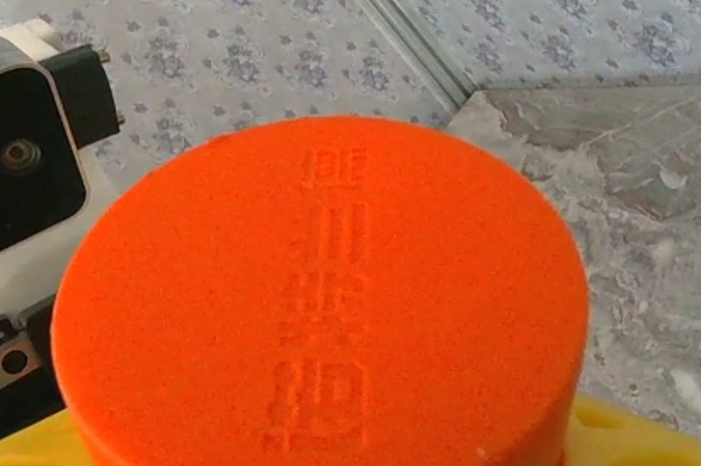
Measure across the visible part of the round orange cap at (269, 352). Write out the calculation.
Real size ≈ 4.6 cm
Edges: (53, 352), (581, 352)
Size in pixels = 581 - 53 = 528 px
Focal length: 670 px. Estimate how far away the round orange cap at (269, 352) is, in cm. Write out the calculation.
Distance from the camera = focal length · real size / size in pixels = 670 · 4.6 / 528 = 5.8 cm
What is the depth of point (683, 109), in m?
0.55
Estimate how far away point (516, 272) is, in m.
0.06
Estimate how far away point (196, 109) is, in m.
0.75
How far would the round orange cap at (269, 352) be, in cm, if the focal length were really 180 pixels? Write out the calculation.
Distance from the camera = focal length · real size / size in pixels = 180 · 4.6 / 528 = 1.6 cm
